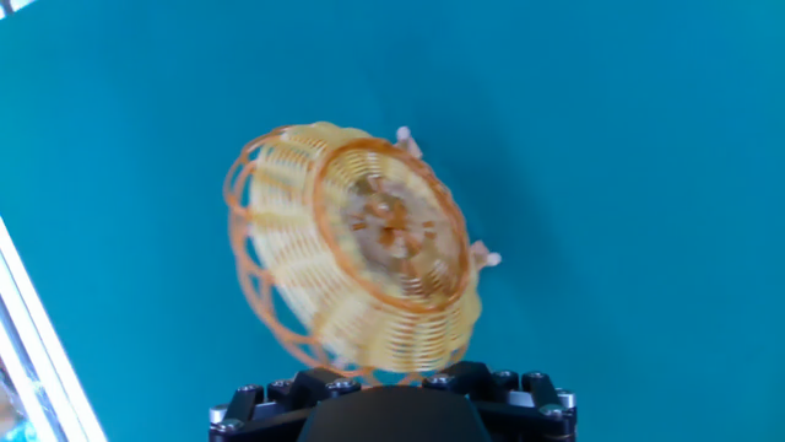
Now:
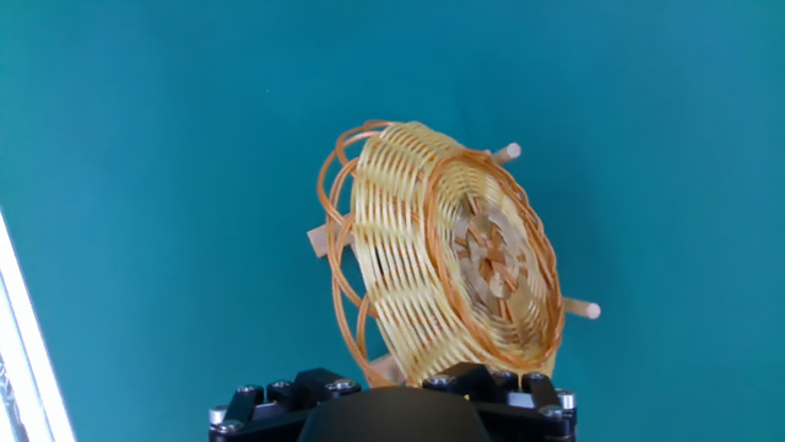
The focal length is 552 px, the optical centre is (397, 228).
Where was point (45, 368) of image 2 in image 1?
[69, 376]
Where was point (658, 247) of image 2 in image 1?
[581, 196]
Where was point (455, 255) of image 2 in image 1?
[349, 228]
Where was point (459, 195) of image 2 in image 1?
[356, 178]
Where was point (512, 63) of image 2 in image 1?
[422, 53]
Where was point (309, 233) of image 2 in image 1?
hidden
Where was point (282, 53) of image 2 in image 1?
[221, 81]
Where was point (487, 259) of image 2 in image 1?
[387, 228]
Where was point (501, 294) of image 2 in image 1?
[403, 255]
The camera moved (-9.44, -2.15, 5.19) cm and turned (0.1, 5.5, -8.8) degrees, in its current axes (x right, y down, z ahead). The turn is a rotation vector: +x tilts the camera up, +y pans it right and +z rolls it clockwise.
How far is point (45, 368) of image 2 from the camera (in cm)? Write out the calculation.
Match in image 1: (69, 376)
Lens distortion: small
With the camera's turn undone = (69, 376) rotated by (-0.1, -5.5, 8.8) degrees = (-28, 327)
Parallax in x = -28 - 45 = -73 px
Pixels from centre = -28 - 397 = -425 px
Depth = (focal length · move right - pixels from centre · move ahead) / parallax = (552 · (-9.44) - (-425) · 5.19) / (-73) = (-5210.88 - (-2205.75)) / (-73) = -3005.13 / (-73) = 41.2 cm
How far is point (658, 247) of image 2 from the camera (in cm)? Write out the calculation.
Match in image 1: (581, 196)
Lens distortion: small
With the camera's turn undone = (581, 196) rotated by (-0.1, -5.5, 8.8) degrees = (527, 222)
Parallax in x = 527 - 658 = -131 px
Pixels from centre = 527 - 397 = 130 px
Depth = (focal length · move right - pixels from centre · move ahead) / parallax = (552 · (-9.44) - 130 · 5.19) / (-131) = (-5210.88 - 674.7) / (-131) = -5885.58 / (-131) = 44.9 cm
